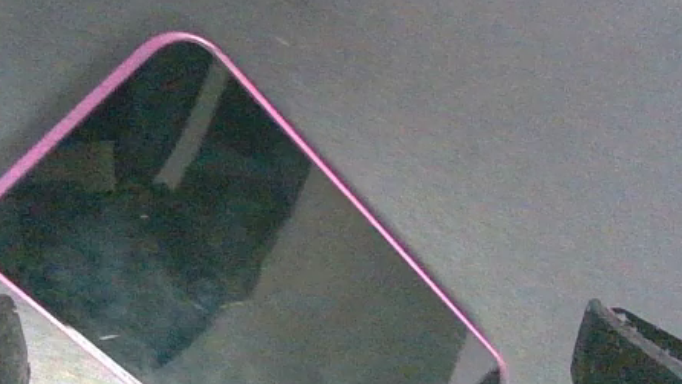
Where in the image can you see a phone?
column 236, row 280

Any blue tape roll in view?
No.

